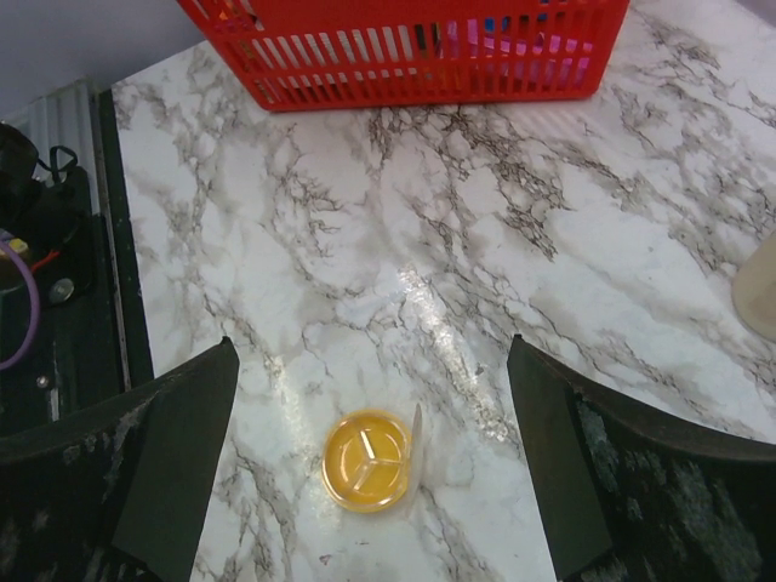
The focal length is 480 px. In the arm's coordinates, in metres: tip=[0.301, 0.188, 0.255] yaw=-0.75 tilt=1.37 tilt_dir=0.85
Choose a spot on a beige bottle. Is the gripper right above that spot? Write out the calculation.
Beige bottle: pixel (755, 279)
Going straight down, the gripper lands at: (441, 470)
Gap right in the picture ~ 0.233 m
Gap up in the picture ~ 0.111 m
Picture right, in the arm's axes = (cos(yaw), sin(yaw)) = (cos(-0.75), sin(-0.75)) = (0.732, -0.682)
Picture up, in the arm's axes = (-sin(yaw), cos(yaw)) = (0.682, 0.732)
Move = gap right * picture right + gap up * picture up = 0.233 * (0.732, -0.682) + 0.111 * (0.682, 0.732) = (0.246, -0.078) m
New position = tip + move = (0.301, 0.188) + (0.246, -0.078) = (0.547, 0.110) m
Distance to move = sqrt(0.246**2 + (-0.078)**2) = 0.258 m
Lined up (within 0.02 m)? 0.258 >= 0.02, so no
